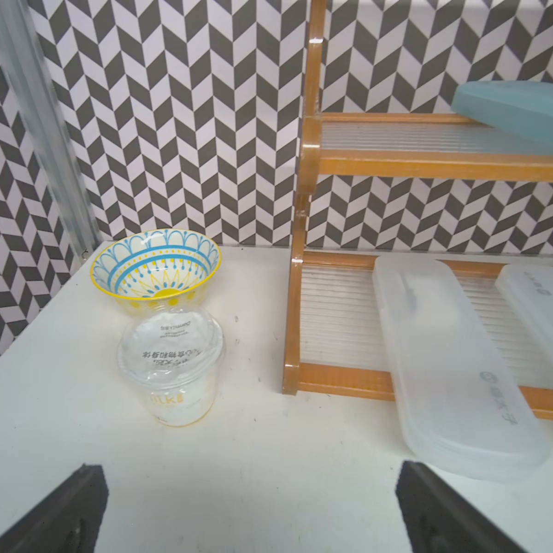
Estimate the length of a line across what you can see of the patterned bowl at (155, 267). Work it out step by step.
Actual size: about 14.2 cm
Edge pixels: (92, 281), (220, 250)
Size in the image = sqrt((220 - 92)^2 + (281 - 250)^2) = 132 px
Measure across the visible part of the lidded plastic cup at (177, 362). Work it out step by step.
Actual size: about 6.6 cm
Edge pixels: (138, 392), (222, 331)
Size in the image = sqrt((222 - 138)^2 + (392 - 331)^2) = 104 px
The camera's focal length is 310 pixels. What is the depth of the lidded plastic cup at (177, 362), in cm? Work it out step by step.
Depth = focal length * actual size / size in the image = 310 * 6.6 / 104 = 19.7 cm
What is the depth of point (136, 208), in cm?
48.7
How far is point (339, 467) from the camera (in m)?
0.206
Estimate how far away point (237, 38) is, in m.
0.352
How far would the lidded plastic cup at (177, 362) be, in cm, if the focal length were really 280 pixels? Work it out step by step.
Depth = focal length * actual size / size in the image = 280 * 6.6 / 104 = 17.8 cm
